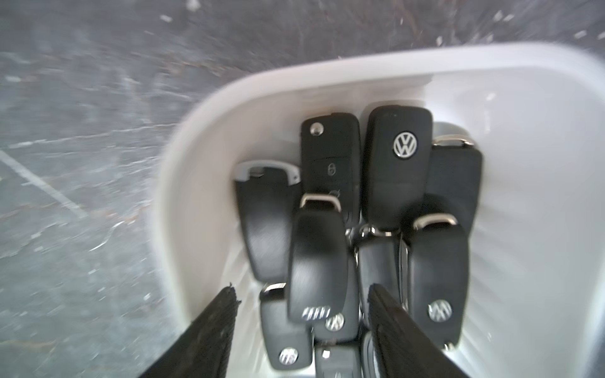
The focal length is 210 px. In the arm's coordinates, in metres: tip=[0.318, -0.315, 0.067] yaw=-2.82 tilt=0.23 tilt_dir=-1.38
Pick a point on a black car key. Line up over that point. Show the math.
Black car key: at (315, 262)
Spot straight below the gripper: (301, 277)
Error right in the image ~ 0.007 m
Error up in the image ~ 0.008 m
Image right, in the arm's axes = (cos(yaw), sin(yaw)) = (cos(-2.82), sin(-2.82)) = (-0.949, -0.316)
Image up, in the arm's axes = (-sin(yaw), cos(yaw)) = (0.316, -0.949)
Move = error right * image right + error up * image up = 0.007 * (-0.949, -0.316) + 0.008 * (0.316, -0.949) = (-0.004, -0.010) m
New position = tip + move = (0.318, -0.315) + (-0.004, -0.010) = (0.314, -0.325) m
Distance to move = sqrt((-0.004)**2 + (-0.010)**2) = 0.011 m
Lined up already (within 0.02 m)? 0.011 < 0.02, so yes
